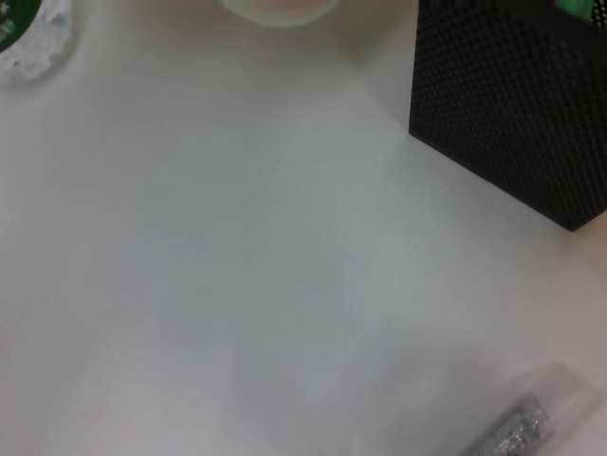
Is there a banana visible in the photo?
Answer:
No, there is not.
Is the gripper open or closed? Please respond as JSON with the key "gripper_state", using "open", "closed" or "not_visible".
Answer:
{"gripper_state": "not_visible"}
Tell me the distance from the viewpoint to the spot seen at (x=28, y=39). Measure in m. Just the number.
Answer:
0.229
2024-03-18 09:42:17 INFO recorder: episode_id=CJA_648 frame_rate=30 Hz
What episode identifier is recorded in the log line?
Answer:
The recorded episode identifier is CJA_648.
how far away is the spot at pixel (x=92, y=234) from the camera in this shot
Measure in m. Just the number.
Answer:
0.235
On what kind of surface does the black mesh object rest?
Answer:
The black mesh object rests on a plain, pale tabletop-like surface.
